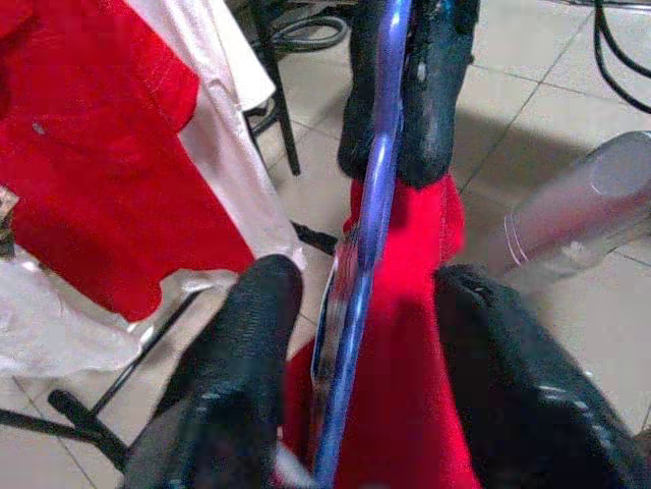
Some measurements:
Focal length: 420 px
The estimated depth of the spot at (97, 194) from the camera is 59.7 centimeters.
The estimated depth of the spot at (113, 28) from the camera is 44.2 centimeters.
The estimated depth of the spot at (313, 250) from the camera is 107.6 centimeters.
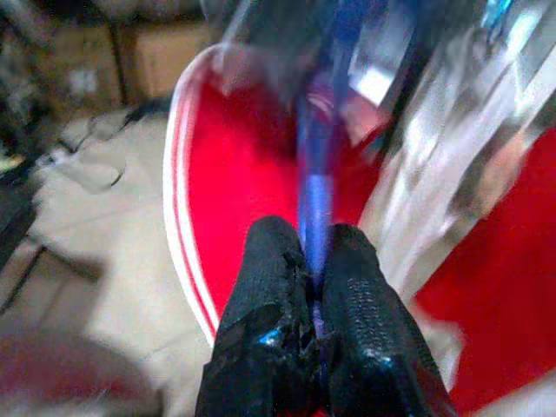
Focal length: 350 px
The estimated depth of the spot at (109, 324) from the camera is 92.5 centimeters.
The estimated depth of the spot at (442, 133) from the camera is 63.2 centimeters.
The estimated depth of the spot at (475, 179) from the camera is 49.3 centimeters.
